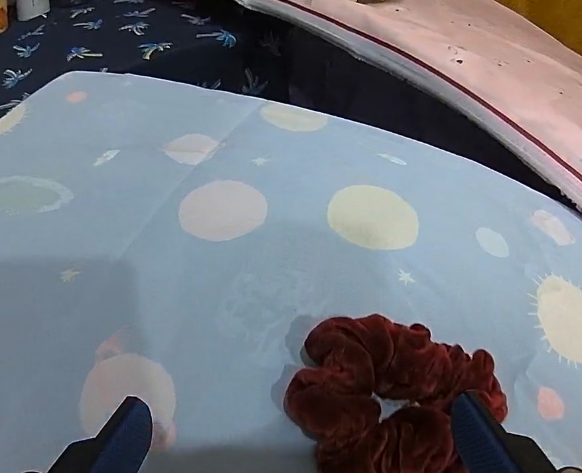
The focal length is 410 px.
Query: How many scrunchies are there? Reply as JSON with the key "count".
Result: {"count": 1}
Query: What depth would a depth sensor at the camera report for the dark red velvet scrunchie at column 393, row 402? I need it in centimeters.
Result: Approximately 14.4 cm.
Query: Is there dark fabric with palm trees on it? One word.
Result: Yes
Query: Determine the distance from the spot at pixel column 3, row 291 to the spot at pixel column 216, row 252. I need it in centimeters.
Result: The distance is about 11.2 cm.
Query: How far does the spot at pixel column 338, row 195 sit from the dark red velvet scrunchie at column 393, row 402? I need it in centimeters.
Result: Just about 12.6 cm.
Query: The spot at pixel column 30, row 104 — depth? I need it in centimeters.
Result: 29.2 cm.
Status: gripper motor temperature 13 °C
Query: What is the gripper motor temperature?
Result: The gripper motor temperature is 13 °C.
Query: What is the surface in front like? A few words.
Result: Light blue with pale dots and stars
